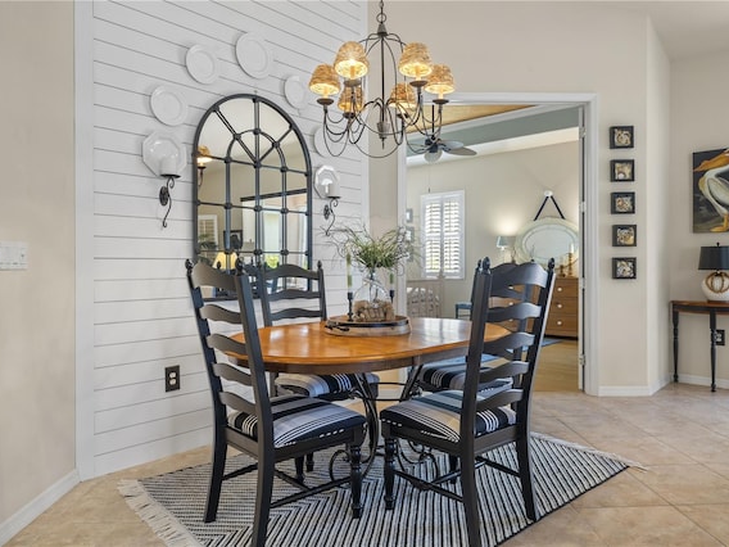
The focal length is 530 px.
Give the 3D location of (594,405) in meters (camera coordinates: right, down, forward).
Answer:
(1.66, 0.95, 3.75)

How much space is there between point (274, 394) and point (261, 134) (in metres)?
1.62

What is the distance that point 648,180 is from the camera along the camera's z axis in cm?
399

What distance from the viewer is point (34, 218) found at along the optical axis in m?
2.21

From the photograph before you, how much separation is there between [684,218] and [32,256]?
471 centimetres

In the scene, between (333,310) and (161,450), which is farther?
(333,310)

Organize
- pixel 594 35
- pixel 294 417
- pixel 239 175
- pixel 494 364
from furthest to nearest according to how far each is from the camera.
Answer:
pixel 494 364
pixel 594 35
pixel 239 175
pixel 294 417

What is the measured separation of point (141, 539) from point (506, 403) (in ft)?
4.75

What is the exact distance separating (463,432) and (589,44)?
136 inches

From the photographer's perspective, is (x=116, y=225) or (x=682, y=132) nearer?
(x=116, y=225)

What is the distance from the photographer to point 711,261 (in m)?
4.10

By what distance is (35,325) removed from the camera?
7.29 feet

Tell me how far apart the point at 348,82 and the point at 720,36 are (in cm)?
347

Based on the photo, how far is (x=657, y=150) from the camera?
421 cm

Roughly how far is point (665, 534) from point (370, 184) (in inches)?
112

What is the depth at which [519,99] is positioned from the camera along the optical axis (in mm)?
3984

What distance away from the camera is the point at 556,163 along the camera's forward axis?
7601 mm

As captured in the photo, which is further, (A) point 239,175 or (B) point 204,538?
(A) point 239,175

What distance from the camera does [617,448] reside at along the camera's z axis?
2863 millimetres

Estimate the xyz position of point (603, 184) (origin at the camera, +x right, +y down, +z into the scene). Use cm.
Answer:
(183, -68, 397)

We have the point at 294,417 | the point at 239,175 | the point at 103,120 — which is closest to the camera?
the point at 294,417

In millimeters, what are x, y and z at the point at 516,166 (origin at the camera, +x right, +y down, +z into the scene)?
(2340, -1647, 8015)

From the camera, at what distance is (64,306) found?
2428 mm
